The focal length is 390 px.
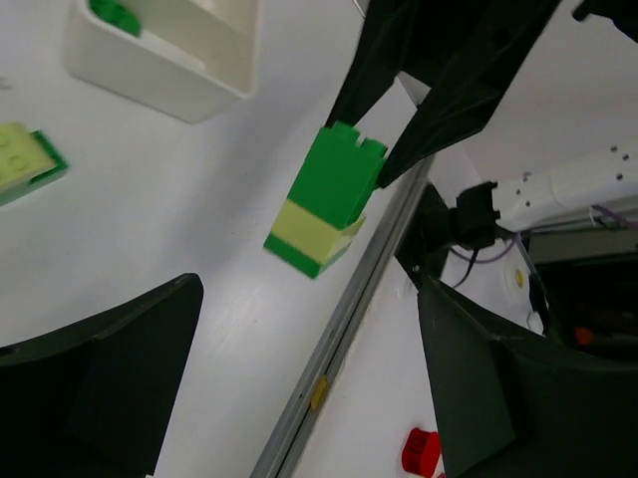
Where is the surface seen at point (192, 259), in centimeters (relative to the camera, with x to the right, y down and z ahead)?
(-12.1, 1.6, 37.5)

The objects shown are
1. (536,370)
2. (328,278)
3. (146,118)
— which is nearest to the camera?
(536,370)

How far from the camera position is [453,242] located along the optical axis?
2.023 feet

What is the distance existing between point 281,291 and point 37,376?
37.7cm

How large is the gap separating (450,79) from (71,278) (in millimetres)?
299

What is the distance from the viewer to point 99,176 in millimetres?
329

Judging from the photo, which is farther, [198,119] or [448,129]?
[198,119]

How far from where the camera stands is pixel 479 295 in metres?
0.791

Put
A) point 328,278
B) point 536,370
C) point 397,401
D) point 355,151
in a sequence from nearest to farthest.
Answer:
point 536,370, point 355,151, point 328,278, point 397,401

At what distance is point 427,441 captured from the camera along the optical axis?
54.0 centimetres

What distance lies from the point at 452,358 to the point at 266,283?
33.8cm

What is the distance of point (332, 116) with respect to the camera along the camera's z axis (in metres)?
0.197

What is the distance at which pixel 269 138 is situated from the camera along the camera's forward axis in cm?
47.4

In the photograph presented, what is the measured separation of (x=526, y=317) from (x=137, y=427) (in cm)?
102.3

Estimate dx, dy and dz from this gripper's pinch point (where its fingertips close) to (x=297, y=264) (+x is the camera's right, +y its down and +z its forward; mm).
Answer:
(-5, -6, 49)

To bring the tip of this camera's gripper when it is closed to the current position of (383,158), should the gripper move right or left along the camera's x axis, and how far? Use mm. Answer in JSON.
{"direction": "right", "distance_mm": 36}

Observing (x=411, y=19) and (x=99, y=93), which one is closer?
(x=411, y=19)

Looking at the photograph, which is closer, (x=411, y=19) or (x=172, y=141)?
(x=411, y=19)

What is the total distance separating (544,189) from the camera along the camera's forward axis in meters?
0.493

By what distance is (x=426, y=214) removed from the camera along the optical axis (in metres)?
0.654

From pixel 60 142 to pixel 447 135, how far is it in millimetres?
297

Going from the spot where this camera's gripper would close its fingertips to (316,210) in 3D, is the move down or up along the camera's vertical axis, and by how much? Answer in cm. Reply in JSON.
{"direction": "up", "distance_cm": 3.2}

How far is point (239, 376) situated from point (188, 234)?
14.9 cm

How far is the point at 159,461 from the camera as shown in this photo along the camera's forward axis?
12.63 inches

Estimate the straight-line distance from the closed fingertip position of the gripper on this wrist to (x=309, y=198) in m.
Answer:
0.054

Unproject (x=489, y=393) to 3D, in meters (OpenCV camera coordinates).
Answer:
(0.036, 0.032, 0.082)

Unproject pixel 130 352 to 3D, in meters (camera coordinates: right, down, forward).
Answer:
(-0.047, 0.027, 0.098)
